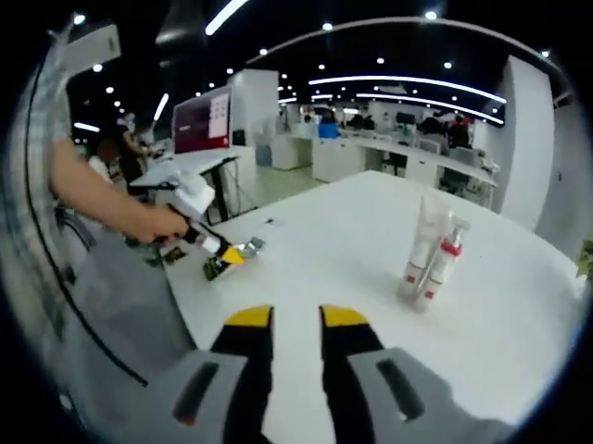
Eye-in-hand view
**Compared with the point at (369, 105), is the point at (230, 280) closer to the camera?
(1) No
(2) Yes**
(2) Yes

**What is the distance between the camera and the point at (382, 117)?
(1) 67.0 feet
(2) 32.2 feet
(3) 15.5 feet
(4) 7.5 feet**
(3) 15.5 feet

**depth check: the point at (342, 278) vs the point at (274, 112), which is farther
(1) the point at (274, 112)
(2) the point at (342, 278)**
(1) the point at (274, 112)

